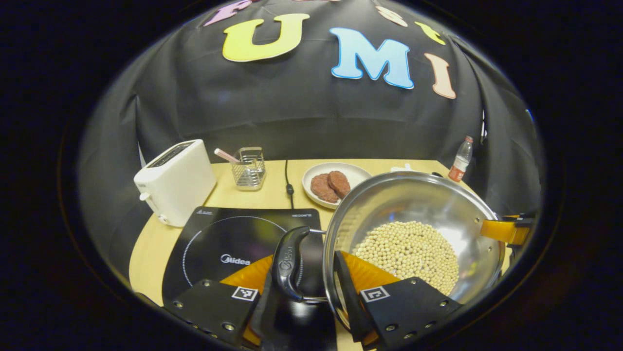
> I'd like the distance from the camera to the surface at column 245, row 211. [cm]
27.6 centimetres
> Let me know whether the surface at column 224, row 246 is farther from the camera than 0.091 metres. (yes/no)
Yes
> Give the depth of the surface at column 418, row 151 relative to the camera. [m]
0.627 metres
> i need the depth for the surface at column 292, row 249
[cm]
11.4 centimetres
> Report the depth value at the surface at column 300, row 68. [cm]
41.5 centimetres
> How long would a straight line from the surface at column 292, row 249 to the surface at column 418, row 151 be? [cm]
78.2 centimetres
